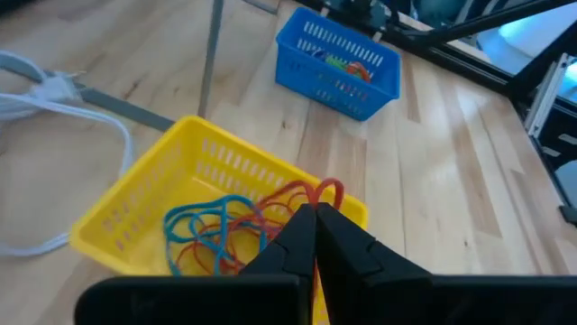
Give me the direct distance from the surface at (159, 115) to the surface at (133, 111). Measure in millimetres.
About 22 millimetres.
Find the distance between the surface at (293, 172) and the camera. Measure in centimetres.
21.6 centimetres from the camera.
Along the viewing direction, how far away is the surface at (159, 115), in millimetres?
Estimated at 277 millimetres.
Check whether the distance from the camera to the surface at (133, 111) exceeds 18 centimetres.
yes
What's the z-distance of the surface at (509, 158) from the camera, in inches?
Somewhere near 17.6 inches.
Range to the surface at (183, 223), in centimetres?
Looks like 22.0 centimetres.
